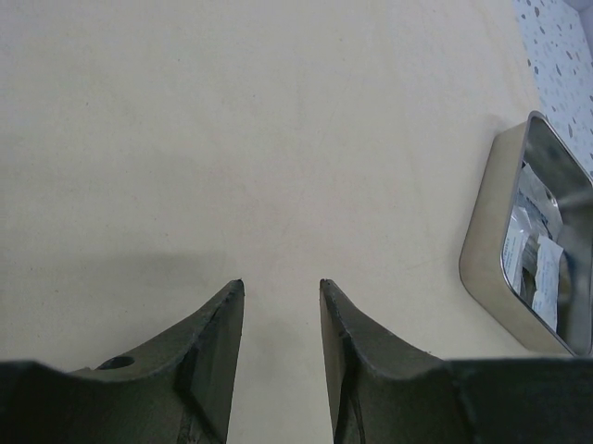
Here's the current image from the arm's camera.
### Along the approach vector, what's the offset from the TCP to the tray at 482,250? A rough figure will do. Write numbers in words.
eleven centimetres

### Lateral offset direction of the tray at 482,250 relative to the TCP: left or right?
right

